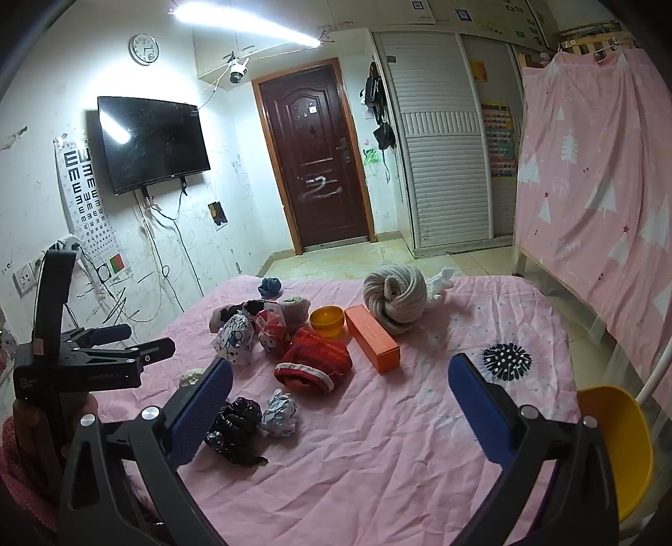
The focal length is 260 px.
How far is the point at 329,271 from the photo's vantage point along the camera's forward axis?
90.29 inches

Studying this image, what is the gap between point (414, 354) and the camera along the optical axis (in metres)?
0.247

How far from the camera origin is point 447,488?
0.120 m

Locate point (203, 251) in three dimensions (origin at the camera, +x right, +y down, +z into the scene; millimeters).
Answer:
(-918, -240, 1590)

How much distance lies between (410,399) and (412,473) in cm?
7.0

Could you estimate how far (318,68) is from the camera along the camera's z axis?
1.876 meters

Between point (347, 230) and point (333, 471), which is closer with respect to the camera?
point (333, 471)

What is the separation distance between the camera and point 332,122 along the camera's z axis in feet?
7.194

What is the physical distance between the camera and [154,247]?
1120 millimetres

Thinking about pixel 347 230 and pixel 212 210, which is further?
pixel 347 230

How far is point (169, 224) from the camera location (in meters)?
1.255

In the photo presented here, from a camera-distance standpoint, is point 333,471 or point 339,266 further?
point 339,266

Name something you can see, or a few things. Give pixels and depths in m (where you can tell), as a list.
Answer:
- cream yarn skein [397,300]: 0.252 m
- orange box [372,337]: 0.249 m
- cream ball [192,376]
- red knit hat [314,364]: 0.227 m
- yellow chair [620,445]
- crumpled black plastic bag [235,428]: 0.172 m

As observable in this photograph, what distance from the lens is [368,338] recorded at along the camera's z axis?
0.814ft

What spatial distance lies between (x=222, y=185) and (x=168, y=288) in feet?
3.634

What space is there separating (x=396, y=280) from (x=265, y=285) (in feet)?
0.777

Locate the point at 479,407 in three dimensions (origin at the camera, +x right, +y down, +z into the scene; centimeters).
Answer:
(5.1, 4.4, 7.6)

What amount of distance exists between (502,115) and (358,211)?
1.782 meters
